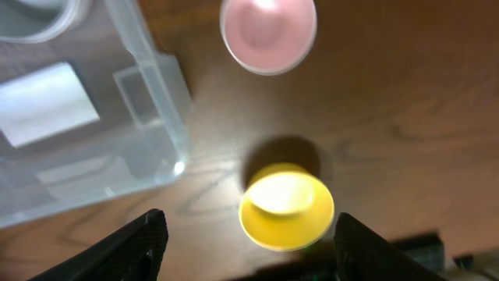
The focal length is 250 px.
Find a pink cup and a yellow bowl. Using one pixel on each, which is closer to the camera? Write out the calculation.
Pink cup: pixel (267, 26), depth ≈ 27.8 cm
Yellow bowl: pixel (283, 231), depth ≈ 35.8 cm
Comparison: 27.8 < 35.8
Closer: pink cup
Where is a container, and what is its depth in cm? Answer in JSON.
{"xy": [99, 156], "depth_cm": 33.2}
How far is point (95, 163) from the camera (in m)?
0.34
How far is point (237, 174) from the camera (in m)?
0.35
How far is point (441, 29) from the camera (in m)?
0.28
